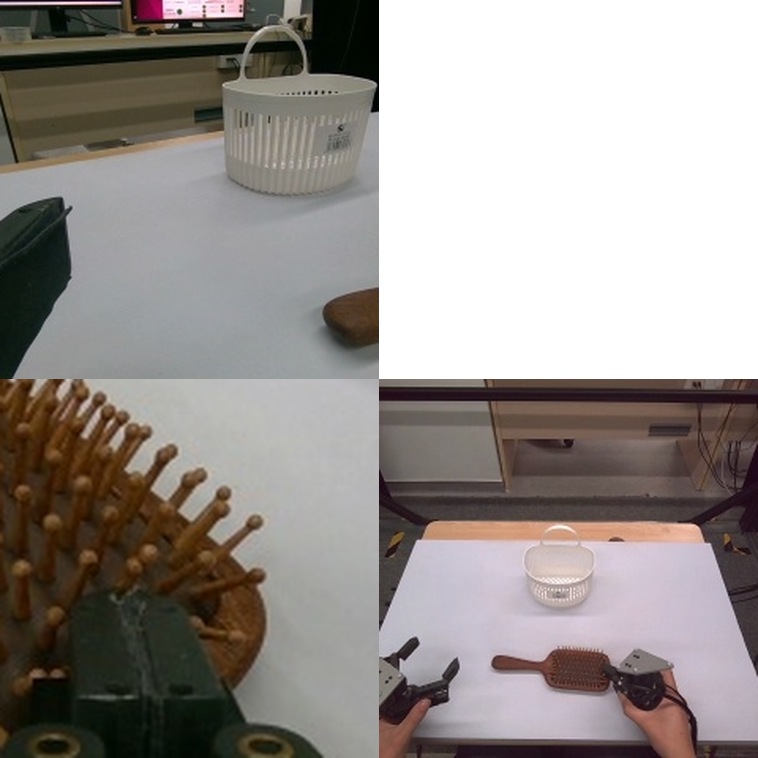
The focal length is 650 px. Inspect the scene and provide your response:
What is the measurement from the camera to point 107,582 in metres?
0.123

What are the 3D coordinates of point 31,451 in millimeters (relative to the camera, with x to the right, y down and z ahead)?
(-34, -25, 137)

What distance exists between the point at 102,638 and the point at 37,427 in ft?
0.214

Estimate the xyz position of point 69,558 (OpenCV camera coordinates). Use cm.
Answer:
(-2.4, -0.2, 12.4)

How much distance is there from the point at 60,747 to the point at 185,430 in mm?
132

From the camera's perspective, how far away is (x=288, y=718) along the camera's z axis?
134 millimetres

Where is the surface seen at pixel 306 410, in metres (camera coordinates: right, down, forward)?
(0.033, -0.046, 0.201)

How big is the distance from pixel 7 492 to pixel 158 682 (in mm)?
72

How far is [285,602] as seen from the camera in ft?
0.503

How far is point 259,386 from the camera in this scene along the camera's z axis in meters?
0.205

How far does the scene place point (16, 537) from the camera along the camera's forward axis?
0.121 meters

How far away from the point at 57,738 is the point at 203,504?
0.108 metres

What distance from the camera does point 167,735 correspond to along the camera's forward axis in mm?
75

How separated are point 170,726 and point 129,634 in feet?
0.061

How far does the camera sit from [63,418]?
0.143 m

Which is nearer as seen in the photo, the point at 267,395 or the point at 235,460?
the point at 235,460

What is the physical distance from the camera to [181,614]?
0.320 feet

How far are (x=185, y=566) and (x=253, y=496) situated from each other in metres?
0.057

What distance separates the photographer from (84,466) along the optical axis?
0.439 ft
